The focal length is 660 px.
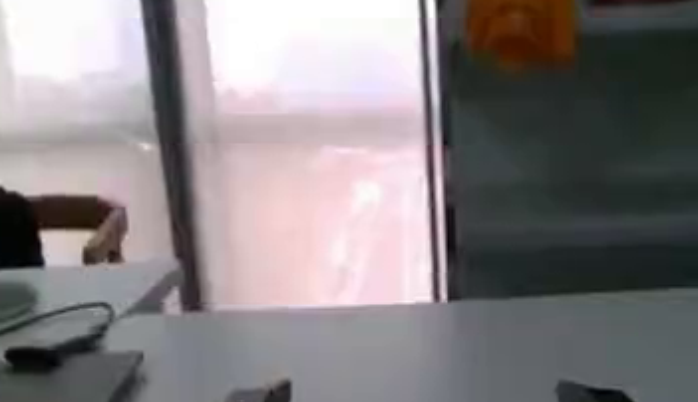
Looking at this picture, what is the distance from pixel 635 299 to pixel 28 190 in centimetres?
176.2

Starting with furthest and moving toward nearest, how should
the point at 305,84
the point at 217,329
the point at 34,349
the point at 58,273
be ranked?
the point at 305,84
the point at 58,273
the point at 217,329
the point at 34,349

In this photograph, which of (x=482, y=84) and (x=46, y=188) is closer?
(x=482, y=84)

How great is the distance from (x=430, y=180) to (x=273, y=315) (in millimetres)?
939

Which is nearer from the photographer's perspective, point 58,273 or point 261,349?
point 261,349

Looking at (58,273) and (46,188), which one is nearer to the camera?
(58,273)

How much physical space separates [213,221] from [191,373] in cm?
135.2

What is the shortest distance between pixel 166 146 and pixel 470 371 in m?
1.472

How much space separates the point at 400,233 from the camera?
1.755m

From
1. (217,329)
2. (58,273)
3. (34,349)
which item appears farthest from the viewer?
(58,273)

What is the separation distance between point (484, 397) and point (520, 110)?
44.35 inches

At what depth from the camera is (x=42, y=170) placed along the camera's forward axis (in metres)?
1.890

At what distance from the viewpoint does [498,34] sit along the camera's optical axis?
3.556 ft

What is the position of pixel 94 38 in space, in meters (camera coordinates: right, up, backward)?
(-0.677, 0.430, -1.809)

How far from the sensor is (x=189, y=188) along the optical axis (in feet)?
5.992

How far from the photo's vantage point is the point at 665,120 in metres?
1.445

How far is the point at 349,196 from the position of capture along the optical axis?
5.767 ft

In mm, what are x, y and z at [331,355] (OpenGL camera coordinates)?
(-14, -124, -522)

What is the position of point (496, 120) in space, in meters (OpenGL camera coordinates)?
(0.334, 0.181, -1.476)

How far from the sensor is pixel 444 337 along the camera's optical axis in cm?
54.0

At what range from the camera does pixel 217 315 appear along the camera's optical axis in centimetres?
63.4

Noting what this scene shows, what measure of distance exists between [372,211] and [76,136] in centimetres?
84.7

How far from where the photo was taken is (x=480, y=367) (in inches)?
18.83
